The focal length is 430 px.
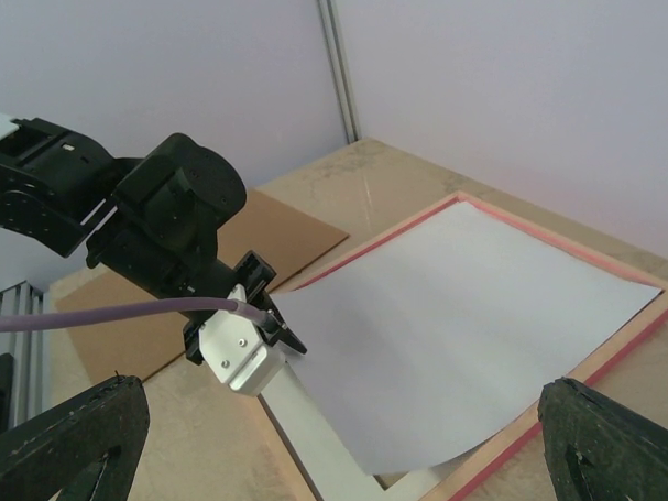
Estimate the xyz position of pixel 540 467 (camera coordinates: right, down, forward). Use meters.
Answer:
(0.173, 0.181, 0.353)

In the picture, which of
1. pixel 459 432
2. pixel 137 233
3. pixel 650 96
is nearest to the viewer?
pixel 137 233

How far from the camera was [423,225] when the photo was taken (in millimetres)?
662

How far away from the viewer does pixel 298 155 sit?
969mm

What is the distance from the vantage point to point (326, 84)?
0.929 meters

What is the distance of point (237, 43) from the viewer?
0.807 metres

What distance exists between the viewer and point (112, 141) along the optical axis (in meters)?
0.775

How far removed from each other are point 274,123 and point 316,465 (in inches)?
27.60

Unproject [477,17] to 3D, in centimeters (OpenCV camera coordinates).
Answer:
(19.2, -31.4, 57.3)

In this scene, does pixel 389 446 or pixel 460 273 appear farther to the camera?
pixel 460 273

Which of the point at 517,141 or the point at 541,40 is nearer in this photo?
the point at 541,40

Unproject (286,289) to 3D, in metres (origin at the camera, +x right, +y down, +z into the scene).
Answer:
(-0.067, 0.055, 0.614)

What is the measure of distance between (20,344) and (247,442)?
446mm

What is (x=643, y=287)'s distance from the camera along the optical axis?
47.4 cm

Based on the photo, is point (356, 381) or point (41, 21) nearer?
point (356, 381)

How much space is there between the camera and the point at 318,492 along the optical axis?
1.242 ft

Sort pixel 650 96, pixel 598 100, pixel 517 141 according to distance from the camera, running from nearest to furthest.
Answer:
pixel 650 96
pixel 598 100
pixel 517 141

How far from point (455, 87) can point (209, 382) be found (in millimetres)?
556

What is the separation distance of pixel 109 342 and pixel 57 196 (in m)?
0.380

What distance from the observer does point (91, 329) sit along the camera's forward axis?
0.636 meters

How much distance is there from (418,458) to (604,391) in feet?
0.607

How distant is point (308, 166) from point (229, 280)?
59.2 cm

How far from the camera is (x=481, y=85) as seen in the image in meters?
0.624
